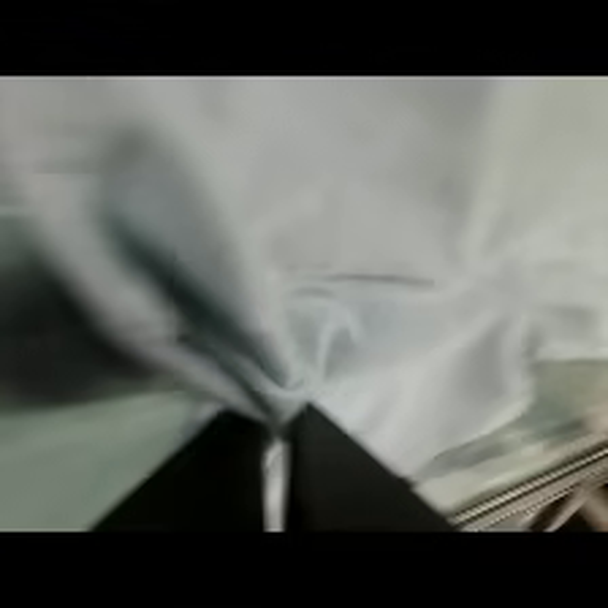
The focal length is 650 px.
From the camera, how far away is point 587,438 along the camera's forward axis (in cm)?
51.3

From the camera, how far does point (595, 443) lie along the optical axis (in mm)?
545

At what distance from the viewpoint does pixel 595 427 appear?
503mm

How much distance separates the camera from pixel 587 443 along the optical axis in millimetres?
527
